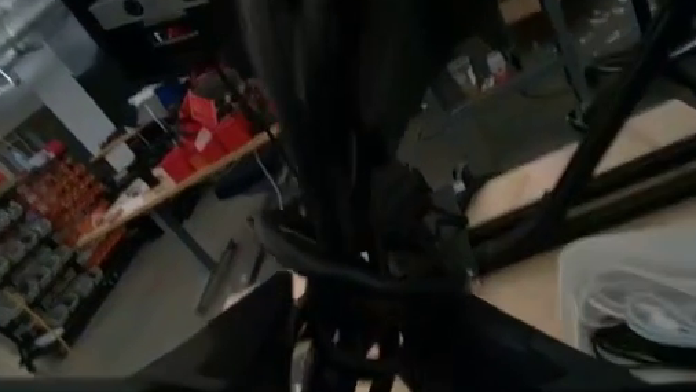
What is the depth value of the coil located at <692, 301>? 0.37 m
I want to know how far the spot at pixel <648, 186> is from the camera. 0.49 m
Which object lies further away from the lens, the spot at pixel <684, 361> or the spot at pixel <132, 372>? the spot at pixel <132, 372>
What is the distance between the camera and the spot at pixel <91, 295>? 3.96 m
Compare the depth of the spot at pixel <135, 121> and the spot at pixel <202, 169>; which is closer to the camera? the spot at pixel <202, 169>
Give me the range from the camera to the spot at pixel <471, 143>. 2.62 m
